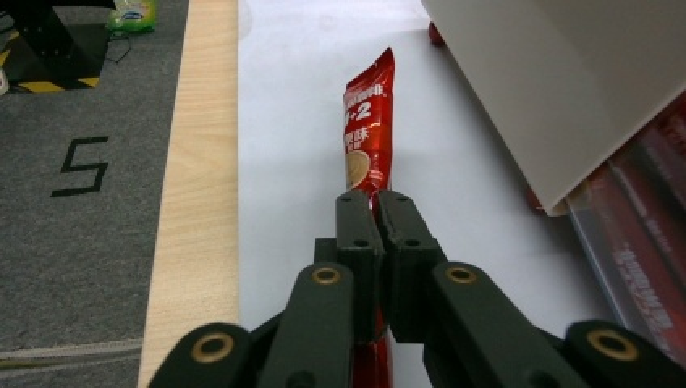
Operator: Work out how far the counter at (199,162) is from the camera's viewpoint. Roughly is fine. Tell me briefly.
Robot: The counter at (199,162) sits about 7 in away.
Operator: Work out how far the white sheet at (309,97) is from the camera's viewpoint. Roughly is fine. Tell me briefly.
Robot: The white sheet at (309,97) sits about 7 in away.
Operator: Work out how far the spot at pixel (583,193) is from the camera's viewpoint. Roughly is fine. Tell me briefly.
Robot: The spot at pixel (583,193) sits about 5 in away.
